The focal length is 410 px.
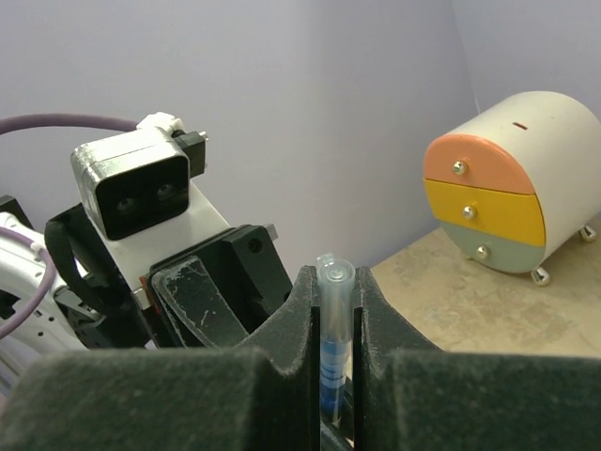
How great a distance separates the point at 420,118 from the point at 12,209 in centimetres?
70.1

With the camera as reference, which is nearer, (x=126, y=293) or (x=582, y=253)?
(x=126, y=293)

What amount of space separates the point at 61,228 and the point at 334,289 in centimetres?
19.4

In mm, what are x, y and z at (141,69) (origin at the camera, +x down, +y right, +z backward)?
(-249, -253, -678)

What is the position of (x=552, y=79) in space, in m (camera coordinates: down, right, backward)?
(-0.249, 0.428, -0.647)

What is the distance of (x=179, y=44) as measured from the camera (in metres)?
0.68

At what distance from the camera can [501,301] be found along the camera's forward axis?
0.60 metres

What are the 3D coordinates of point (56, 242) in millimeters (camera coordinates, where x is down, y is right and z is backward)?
(10, -140, -248)

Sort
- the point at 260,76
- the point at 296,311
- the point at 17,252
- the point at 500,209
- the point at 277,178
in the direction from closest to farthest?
the point at 296,311, the point at 17,252, the point at 500,209, the point at 260,76, the point at 277,178

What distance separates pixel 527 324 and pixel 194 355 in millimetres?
612

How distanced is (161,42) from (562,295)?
730mm

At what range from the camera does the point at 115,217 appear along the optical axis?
183 millimetres

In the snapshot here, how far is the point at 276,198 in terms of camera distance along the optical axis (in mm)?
795

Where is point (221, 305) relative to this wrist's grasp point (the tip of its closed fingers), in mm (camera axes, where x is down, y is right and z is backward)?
(19, -49, -39)

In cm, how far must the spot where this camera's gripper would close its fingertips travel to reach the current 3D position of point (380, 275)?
68.3

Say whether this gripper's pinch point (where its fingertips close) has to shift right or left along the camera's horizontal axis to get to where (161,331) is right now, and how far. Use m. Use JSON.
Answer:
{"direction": "left", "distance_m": 0.079}

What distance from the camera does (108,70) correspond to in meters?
0.67

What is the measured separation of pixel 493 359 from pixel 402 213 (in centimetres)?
87.6

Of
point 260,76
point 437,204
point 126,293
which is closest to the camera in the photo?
point 126,293

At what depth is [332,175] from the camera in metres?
0.81

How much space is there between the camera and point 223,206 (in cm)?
77.2

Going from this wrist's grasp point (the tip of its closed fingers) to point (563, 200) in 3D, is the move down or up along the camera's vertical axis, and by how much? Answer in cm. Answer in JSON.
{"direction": "up", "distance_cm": 5.2}

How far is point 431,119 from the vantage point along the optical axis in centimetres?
84.2

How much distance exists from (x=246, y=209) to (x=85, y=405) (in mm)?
758

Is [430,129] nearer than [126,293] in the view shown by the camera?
No

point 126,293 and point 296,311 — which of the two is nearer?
point 296,311

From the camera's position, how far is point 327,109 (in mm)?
776
